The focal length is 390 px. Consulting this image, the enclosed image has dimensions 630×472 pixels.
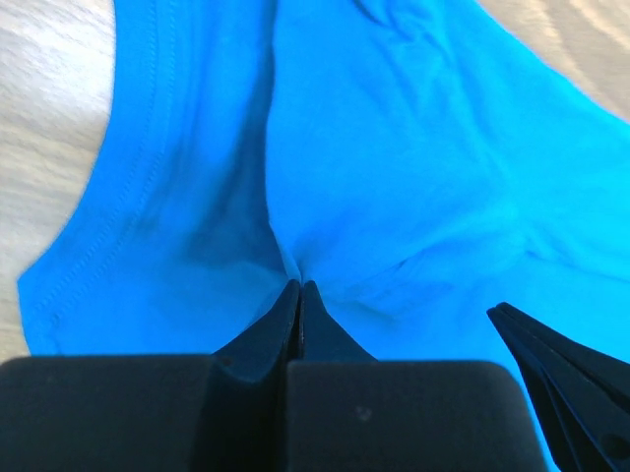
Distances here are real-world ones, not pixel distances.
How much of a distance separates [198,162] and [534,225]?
224mm

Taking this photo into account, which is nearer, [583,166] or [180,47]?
[180,47]

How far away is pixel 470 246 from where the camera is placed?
24.7 centimetres

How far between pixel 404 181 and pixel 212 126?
0.351ft

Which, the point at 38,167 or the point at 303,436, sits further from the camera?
the point at 38,167

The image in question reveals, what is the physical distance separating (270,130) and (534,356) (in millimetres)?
156

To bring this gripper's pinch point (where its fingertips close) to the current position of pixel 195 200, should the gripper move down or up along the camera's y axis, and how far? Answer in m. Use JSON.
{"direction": "up", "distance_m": 0.035}

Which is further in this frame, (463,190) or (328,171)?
(463,190)

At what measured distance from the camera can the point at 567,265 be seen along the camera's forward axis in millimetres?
291

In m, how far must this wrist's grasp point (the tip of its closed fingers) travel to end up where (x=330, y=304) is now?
0.074

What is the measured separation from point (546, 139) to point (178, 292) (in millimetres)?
241

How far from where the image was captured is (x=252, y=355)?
0.078 metres

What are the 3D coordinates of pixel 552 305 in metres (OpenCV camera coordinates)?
(0.184, 0.050, 0.299)

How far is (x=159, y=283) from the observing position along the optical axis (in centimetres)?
18.0

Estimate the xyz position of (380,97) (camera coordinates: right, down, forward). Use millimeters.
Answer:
(32, -74, 197)

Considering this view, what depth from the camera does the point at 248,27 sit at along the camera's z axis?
164 millimetres

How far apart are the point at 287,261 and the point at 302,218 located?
0.075 ft

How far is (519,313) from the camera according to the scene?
188 millimetres

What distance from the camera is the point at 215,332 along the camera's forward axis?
0.198 metres

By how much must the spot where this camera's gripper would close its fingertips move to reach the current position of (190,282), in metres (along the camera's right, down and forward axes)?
(-0.056, 0.004, 0.036)

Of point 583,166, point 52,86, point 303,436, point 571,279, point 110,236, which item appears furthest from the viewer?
point 571,279

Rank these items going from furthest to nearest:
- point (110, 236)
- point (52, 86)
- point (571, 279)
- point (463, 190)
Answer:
point (571, 279) > point (463, 190) > point (110, 236) > point (52, 86)

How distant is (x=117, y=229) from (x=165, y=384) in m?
0.154

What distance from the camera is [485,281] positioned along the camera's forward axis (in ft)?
0.867

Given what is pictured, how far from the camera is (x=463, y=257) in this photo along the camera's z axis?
24.8 centimetres

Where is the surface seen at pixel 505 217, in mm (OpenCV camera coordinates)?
(122, -15, 249)

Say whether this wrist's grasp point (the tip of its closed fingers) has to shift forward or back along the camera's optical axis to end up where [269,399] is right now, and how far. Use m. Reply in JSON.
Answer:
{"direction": "back", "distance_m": 0.101}
